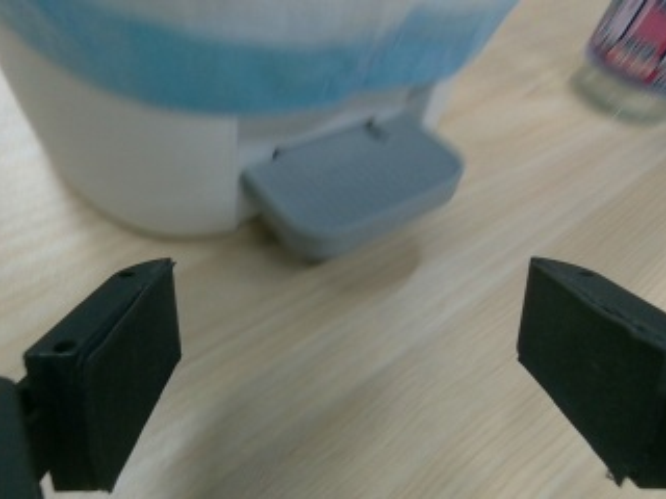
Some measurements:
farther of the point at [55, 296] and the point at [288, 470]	the point at [55, 296]
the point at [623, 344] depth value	7.0 cm
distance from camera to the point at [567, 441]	13.5 cm
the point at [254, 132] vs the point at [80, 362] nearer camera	the point at [80, 362]
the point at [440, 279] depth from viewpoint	16.6 cm
